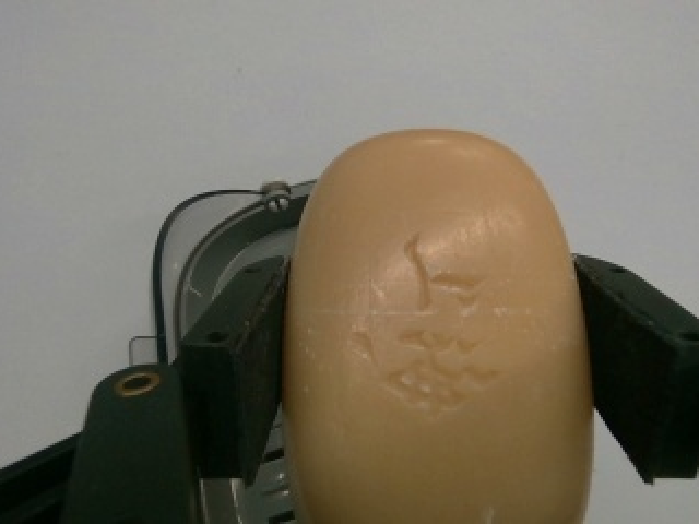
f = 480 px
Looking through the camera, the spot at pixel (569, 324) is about 7.9 cm away.
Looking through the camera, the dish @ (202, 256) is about 15.7 cm away.
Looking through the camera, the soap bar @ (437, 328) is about 7.7 cm away.
